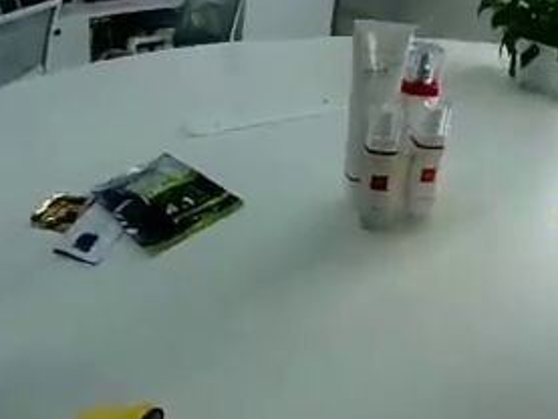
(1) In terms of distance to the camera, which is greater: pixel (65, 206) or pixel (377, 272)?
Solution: pixel (65, 206)
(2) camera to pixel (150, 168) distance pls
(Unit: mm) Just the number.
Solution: 506
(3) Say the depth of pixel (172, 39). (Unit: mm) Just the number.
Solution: 2272
